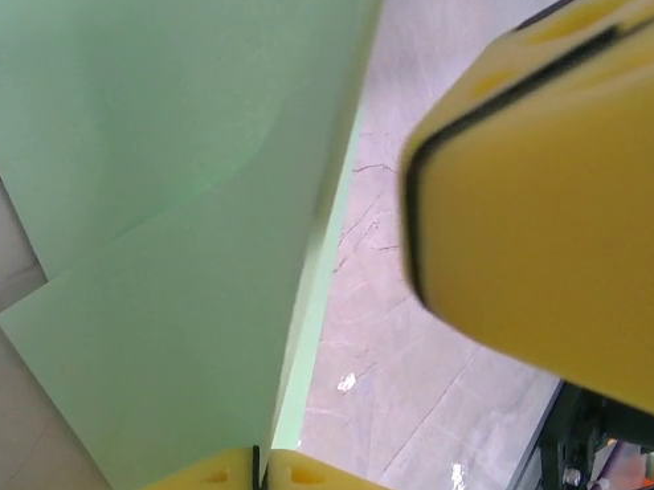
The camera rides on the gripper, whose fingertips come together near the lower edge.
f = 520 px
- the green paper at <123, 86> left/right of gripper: left
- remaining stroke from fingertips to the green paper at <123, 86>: 2.1cm
